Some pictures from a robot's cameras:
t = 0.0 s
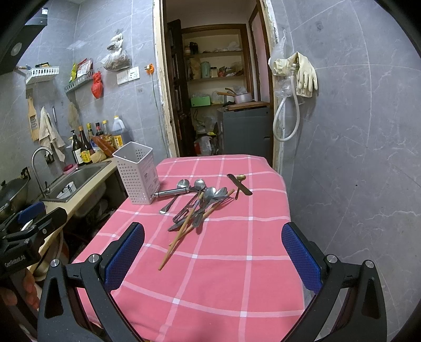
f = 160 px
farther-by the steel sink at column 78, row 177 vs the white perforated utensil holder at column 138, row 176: 40.8 cm
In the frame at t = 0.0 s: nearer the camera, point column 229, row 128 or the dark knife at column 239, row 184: The dark knife at column 239, row 184
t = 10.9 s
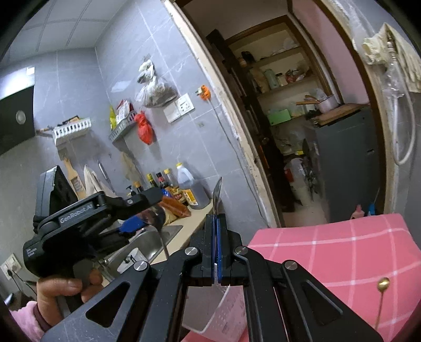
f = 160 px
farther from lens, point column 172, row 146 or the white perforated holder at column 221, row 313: Point column 172, row 146
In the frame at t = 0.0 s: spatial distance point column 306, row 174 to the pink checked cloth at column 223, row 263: 83.4 cm
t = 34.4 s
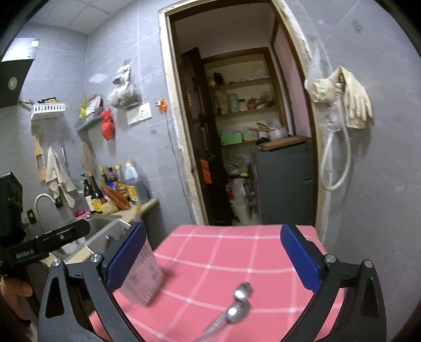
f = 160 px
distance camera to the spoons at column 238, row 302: 23.1 cm
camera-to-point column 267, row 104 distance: 179.3 cm
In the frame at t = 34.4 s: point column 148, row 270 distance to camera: 29.1 cm
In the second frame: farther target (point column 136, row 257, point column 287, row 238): Point column 136, row 257
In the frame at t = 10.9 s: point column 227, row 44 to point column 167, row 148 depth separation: 56.1 cm
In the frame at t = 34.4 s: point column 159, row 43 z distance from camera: 66.2 cm
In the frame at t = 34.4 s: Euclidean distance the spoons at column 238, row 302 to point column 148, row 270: 19.9 cm
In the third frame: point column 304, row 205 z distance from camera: 110.8 cm
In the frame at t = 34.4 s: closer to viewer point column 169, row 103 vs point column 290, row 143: Point column 169, row 103
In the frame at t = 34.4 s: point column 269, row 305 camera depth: 21.0 cm
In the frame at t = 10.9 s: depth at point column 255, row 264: 6.8 cm
